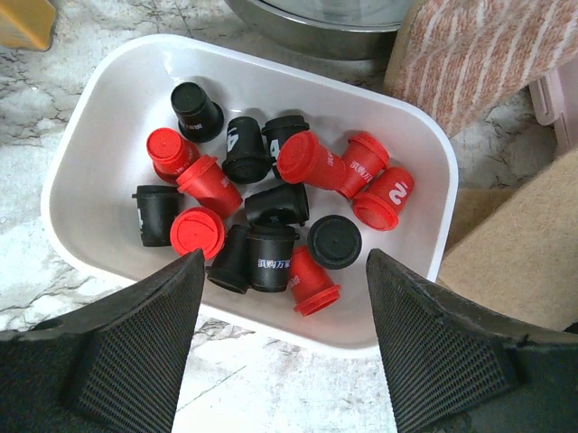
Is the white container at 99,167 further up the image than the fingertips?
yes
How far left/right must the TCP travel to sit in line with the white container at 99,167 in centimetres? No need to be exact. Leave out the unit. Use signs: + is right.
-13
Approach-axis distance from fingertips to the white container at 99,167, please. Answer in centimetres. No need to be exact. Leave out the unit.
11
